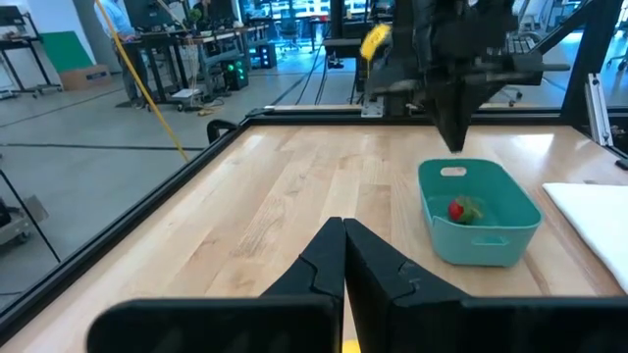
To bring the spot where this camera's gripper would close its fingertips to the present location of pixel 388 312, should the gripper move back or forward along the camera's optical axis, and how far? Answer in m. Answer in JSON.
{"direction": "back", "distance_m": 0.048}

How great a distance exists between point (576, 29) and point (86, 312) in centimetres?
89.5

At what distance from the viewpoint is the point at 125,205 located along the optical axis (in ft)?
7.19

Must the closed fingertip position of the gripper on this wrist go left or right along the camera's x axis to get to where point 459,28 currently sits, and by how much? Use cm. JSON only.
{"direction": "right", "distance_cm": 12.5}

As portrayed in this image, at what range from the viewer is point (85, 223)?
2.02 m

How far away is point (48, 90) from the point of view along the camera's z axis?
575.3cm

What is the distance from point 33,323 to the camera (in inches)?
12.15

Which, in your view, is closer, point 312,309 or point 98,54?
point 312,309

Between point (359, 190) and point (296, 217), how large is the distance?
0.370 feet

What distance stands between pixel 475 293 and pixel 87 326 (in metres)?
0.38

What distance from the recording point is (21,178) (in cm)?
268.2

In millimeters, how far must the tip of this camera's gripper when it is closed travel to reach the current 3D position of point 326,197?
374

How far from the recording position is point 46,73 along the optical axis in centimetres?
550.6

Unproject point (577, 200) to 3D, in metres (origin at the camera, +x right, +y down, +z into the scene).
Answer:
(0.345, 0.027, 0.415)

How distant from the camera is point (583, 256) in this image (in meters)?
0.34

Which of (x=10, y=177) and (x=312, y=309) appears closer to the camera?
(x=312, y=309)

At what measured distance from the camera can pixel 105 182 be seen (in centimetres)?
252.0

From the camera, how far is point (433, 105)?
1.147 ft

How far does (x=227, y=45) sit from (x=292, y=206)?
4.99 metres

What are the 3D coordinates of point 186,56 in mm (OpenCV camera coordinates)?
(-1868, -1778, 4546)

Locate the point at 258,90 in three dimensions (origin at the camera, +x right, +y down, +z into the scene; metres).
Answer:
(-0.882, -1.354, 4.822)

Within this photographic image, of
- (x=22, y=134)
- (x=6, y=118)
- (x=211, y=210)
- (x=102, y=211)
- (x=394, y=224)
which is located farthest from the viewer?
(x=6, y=118)

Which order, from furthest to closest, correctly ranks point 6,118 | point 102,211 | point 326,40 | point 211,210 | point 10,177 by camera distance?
1. point 6,118
2. point 10,177
3. point 102,211
4. point 326,40
5. point 211,210

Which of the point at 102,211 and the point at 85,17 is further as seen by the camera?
the point at 85,17

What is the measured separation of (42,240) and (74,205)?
41.7 cm

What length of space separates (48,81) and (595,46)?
7334mm

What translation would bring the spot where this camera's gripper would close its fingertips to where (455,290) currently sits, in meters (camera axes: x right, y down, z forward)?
(0.017, 0.002, -0.049)
